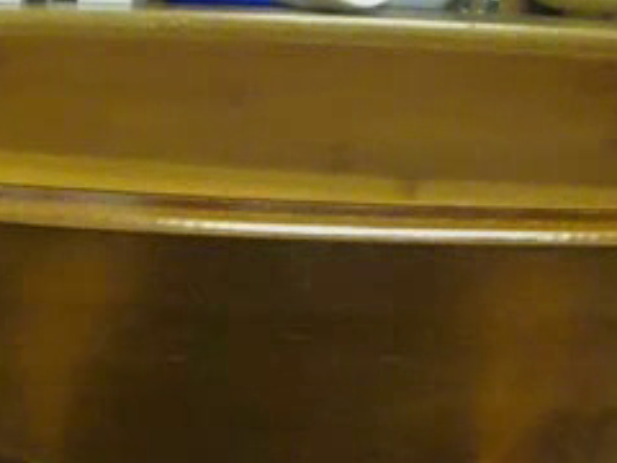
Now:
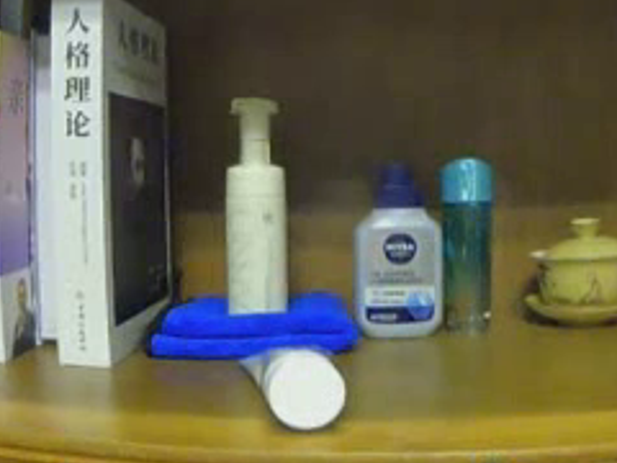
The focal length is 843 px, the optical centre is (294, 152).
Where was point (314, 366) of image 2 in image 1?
out of view
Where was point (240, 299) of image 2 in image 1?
out of view
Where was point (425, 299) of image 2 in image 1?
out of view
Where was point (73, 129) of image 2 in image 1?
out of view
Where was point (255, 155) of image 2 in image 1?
out of view
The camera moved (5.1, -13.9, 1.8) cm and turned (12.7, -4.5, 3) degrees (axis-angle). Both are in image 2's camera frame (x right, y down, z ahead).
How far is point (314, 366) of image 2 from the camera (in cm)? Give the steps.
In image 1: out of view, so can't triangulate
Depth ≈ 37.5 cm
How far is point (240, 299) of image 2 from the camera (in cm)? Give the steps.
In image 1: out of view, so can't triangulate
Depth ≈ 59.2 cm
